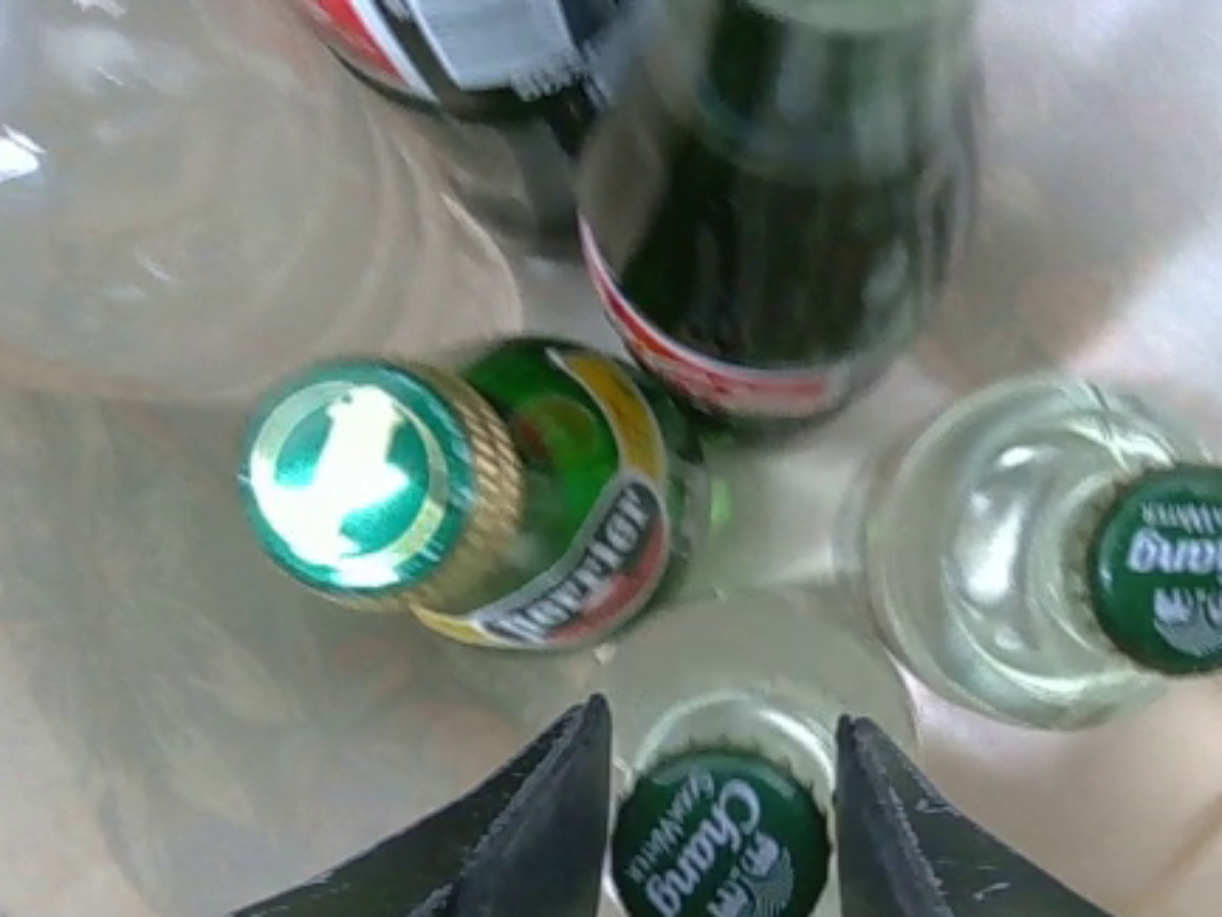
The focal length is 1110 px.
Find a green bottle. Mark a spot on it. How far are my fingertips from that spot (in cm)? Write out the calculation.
Where the fingertips would meet: pixel (722, 737), depth ≈ 14.9 cm
Green bottle: pixel (509, 492), depth ≈ 12.3 cm
Forward = object depth - fingertip depth = 12.3 - 14.9 = -2.6 cm
Right of the fingertips ≈ -2.3 cm
Down from the fingertips ≈ -3.0 cm
Distance = √(forward² + right² + down²) = √((-2.6)² + (-2.3)² + (-3.0)²) = 4.6 cm
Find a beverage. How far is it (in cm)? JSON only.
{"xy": [1062, 554], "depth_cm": 14.8}
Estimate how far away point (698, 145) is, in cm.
10.8
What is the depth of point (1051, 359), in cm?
25.3
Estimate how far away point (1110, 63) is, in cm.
16.7
